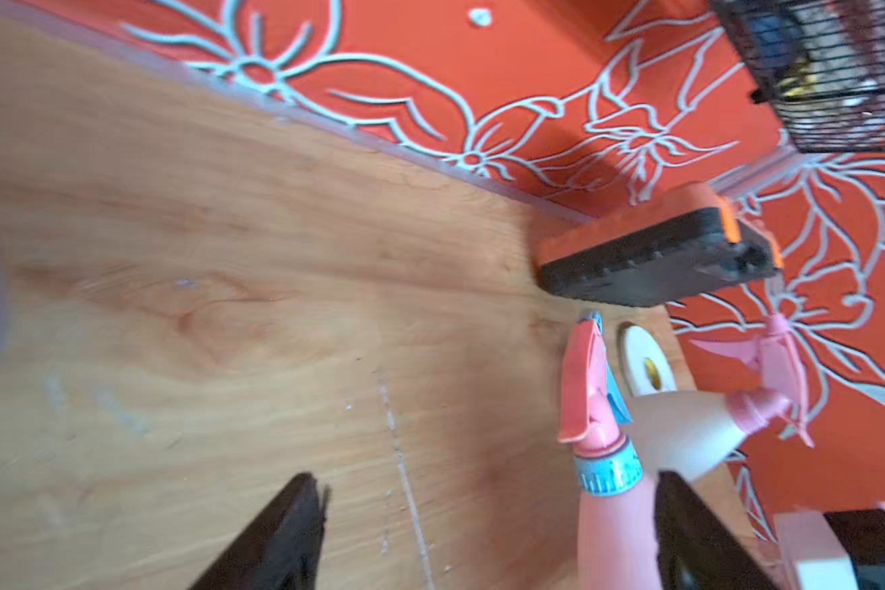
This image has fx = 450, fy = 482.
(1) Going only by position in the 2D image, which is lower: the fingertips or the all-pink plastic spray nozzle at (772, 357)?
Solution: the fingertips
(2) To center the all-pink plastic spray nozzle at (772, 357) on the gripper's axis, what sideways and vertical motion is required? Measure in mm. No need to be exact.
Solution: 215 to the right, 144 down
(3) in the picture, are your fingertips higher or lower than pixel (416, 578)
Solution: higher
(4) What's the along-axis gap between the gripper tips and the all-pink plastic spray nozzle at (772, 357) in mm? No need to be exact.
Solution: 208
